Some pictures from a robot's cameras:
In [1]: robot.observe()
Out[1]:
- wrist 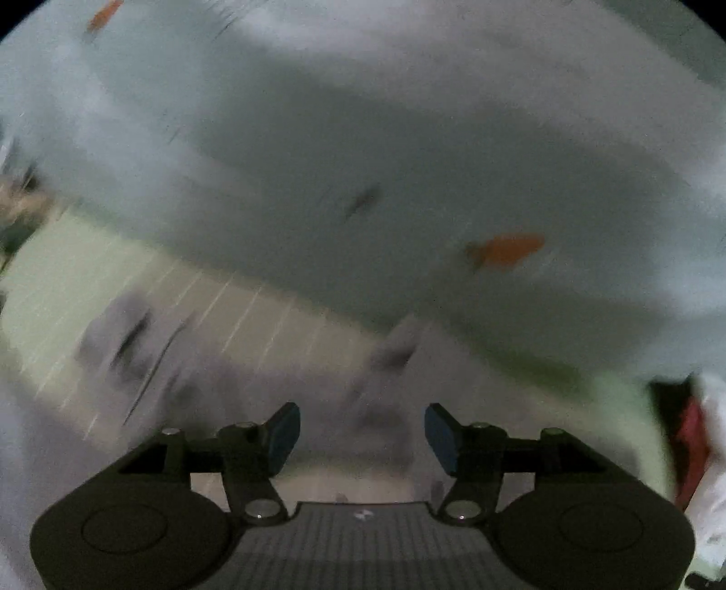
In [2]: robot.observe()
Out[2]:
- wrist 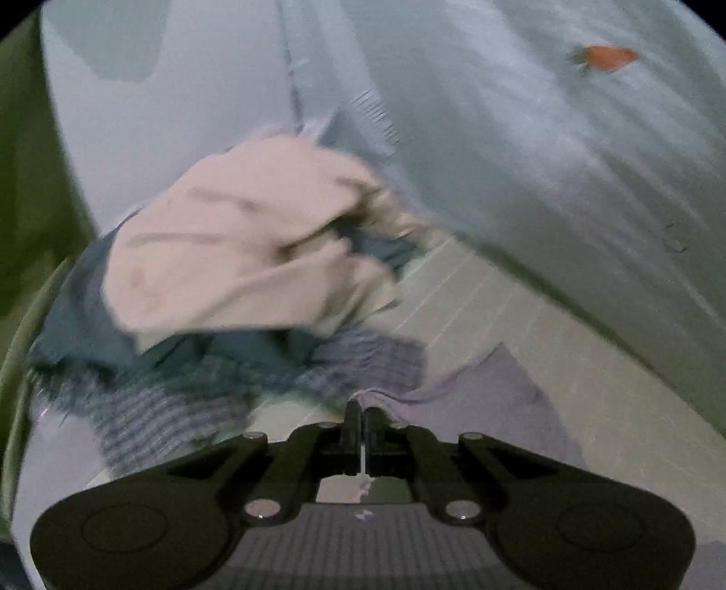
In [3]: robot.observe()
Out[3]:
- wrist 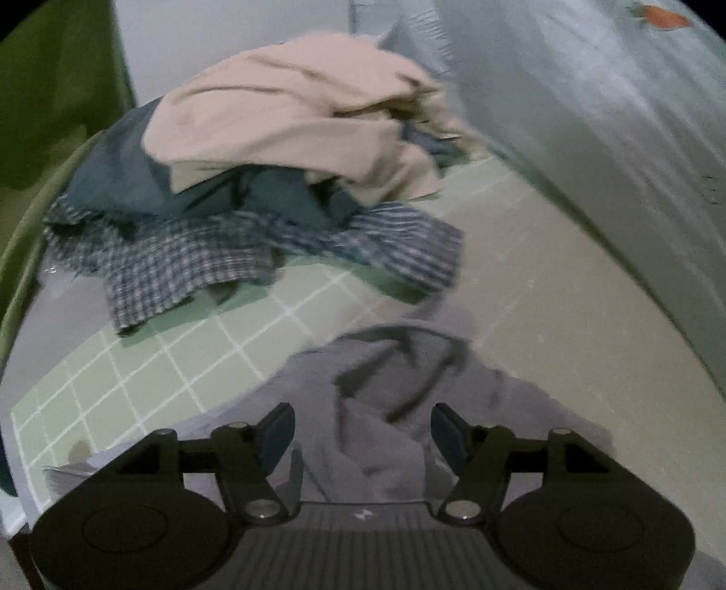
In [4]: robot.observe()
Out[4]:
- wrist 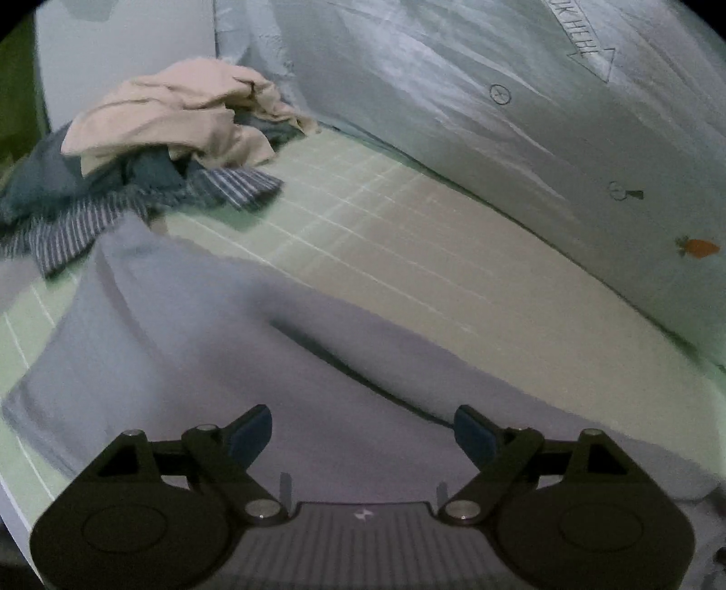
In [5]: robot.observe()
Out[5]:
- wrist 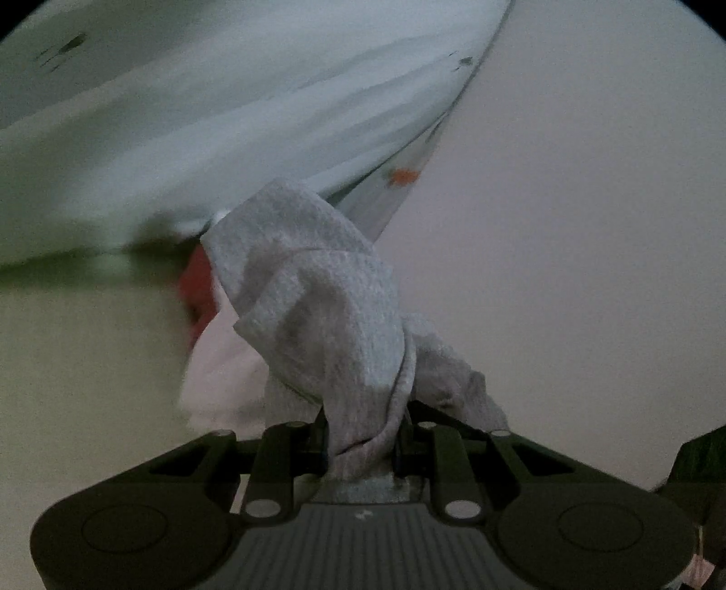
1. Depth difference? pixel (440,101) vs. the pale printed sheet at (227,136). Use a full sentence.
Along the optical axis, pixel (440,101) is offset behind the pale printed sheet at (227,136) by 8.3 centimetres.
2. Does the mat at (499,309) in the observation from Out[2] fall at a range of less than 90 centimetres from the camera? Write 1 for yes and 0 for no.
1
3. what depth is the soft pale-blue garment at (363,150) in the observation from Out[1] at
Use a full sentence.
Measured from the camera, the soft pale-blue garment at (363,150) in the observation from Out[1] is 22.1 centimetres away.
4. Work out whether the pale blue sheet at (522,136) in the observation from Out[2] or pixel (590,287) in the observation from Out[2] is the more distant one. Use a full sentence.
Between pixel (590,287) in the observation from Out[2] and the pale blue sheet at (522,136) in the observation from Out[2], the one that lies farther from the camera is pixel (590,287) in the observation from Out[2].
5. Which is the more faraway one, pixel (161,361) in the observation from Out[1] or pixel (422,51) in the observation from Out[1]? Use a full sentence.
Comparing how far pixel (161,361) in the observation from Out[1] and pixel (422,51) in the observation from Out[1] are from the camera, the farther is pixel (161,361) in the observation from Out[1].
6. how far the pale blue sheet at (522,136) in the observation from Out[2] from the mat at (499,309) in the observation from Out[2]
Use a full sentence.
Taking depth into account, the pale blue sheet at (522,136) in the observation from Out[2] and the mat at (499,309) in the observation from Out[2] are 19.0 centimetres apart.
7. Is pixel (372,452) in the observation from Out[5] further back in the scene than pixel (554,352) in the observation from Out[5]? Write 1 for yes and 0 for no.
0
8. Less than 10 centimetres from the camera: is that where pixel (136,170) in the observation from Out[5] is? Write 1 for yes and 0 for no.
0
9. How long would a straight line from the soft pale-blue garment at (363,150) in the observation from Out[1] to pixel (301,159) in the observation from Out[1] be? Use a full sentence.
distance from the soft pale-blue garment at (363,150) in the observation from Out[1] to pixel (301,159) in the observation from Out[1] is roughly 5.0 centimetres
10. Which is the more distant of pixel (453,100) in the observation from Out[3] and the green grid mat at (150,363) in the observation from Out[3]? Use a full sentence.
When pixel (453,100) in the observation from Out[3] and the green grid mat at (150,363) in the observation from Out[3] are compared by camera distance, the farther is pixel (453,100) in the observation from Out[3].
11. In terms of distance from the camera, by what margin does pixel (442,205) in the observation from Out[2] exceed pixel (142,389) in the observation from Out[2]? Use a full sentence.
Behind pixel (142,389) in the observation from Out[2], at a greater camera distance, sits pixel (442,205) in the observation from Out[2], by 21.0 centimetres.
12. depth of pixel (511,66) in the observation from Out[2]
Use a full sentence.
The distance from the camera to pixel (511,66) in the observation from Out[2] is 23.4 centimetres.
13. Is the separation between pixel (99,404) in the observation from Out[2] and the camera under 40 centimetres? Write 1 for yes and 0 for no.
1
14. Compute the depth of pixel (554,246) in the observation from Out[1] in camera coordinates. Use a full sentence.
The camera is separated from pixel (554,246) in the observation from Out[1] by 24.3 centimetres.
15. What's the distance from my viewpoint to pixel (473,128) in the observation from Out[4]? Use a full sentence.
The estimated depth of pixel (473,128) in the observation from Out[4] from the camera is 38.2 centimetres.
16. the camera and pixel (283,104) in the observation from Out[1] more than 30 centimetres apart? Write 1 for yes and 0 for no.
0
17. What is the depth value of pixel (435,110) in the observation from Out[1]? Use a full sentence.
The distance between the lens and pixel (435,110) in the observation from Out[1] is 18.7 centimetres.
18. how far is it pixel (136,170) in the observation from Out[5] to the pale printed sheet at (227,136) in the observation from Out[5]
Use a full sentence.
The estimated distance from the pale printed sheet at (227,136) in the observation from Out[5] to pixel (136,170) in the observation from Out[5] is 11.4 centimetres.
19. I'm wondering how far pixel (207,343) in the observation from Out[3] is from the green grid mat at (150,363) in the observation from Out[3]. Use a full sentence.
distance from the green grid mat at (150,363) in the observation from Out[3] to pixel (207,343) in the observation from Out[3] is roughly 5.0 centimetres
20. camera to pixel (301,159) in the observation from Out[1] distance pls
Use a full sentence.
The distance between the lens and pixel (301,159) in the observation from Out[1] is 23.7 centimetres.
